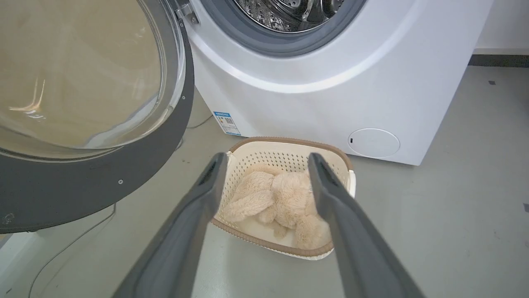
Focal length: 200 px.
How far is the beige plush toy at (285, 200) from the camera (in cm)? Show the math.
Real size ≈ 14.3 cm
Edges: (274, 230), (296, 172)
Size in the image = √((296 - 274)² + (230 - 172)²) = 62 px
Depth = focal length × real size / size in the image = 200 × 14.3 / 62 = 46.1 cm
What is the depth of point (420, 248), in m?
0.404
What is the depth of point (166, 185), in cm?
72.8
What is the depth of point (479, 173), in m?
0.464
